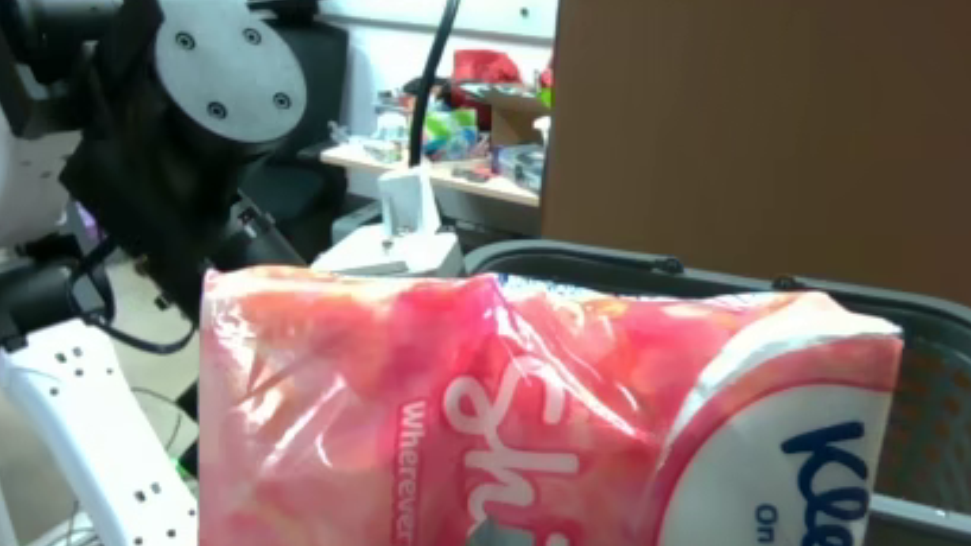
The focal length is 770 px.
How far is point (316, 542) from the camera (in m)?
0.073
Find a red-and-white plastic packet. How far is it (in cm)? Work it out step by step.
Position in the image: (535, 480)
Edge pixels: (202, 486), (866, 507)
Size in pixels = √((866 − 202)² + (507 − 486)²) = 664 px
Real size ≈ 6.4 cm
Distance = focal length × real size ÷ size in pixels = 770 × 6.4 ÷ 664 = 7.4 cm
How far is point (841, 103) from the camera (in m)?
0.726
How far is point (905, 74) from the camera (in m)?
0.697
